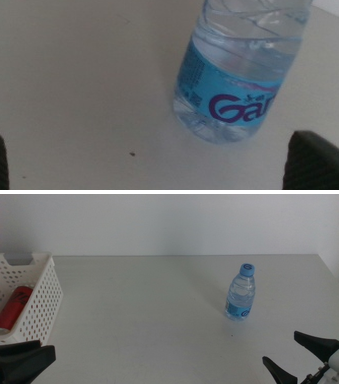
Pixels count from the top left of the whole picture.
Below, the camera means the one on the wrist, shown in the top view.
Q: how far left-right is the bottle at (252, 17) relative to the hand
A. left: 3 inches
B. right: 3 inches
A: B. right: 3 inches
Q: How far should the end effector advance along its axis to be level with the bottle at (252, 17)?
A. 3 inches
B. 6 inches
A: B. 6 inches
